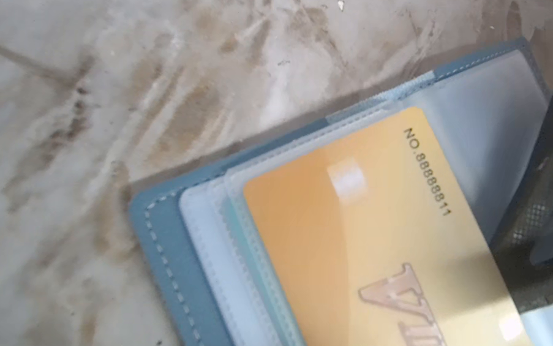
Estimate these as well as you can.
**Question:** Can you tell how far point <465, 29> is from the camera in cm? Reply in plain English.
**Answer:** Depth: 17 centimetres.

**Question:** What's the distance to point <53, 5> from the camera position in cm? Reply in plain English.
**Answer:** Close to 12 centimetres.

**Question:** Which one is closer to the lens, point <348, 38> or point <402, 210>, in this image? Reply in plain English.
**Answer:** Point <402, 210> is in front.

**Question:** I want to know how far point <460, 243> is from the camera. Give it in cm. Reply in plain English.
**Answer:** Depth: 10 centimetres.

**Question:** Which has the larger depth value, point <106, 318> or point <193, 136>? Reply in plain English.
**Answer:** Looks like point <193, 136>.

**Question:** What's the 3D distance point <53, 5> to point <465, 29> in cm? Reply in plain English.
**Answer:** Close to 15 centimetres.

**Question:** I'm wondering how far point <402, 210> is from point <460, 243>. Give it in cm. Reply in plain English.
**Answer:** Straight line: 2 centimetres.

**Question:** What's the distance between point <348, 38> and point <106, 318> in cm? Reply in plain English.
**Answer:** 11 centimetres or so.

